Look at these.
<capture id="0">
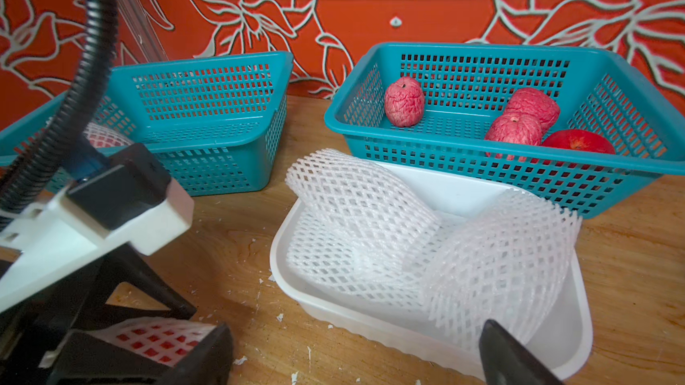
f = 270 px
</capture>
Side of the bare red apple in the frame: right.
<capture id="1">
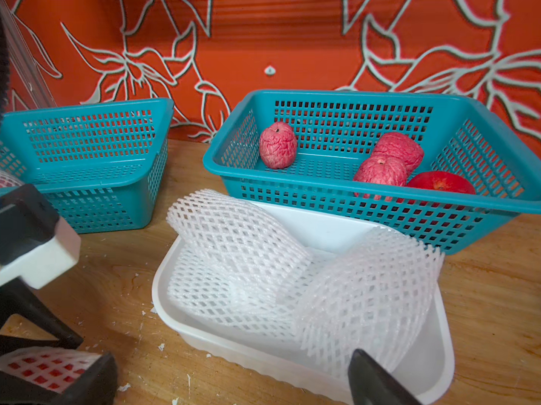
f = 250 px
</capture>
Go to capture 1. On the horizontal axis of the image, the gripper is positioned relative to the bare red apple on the left.
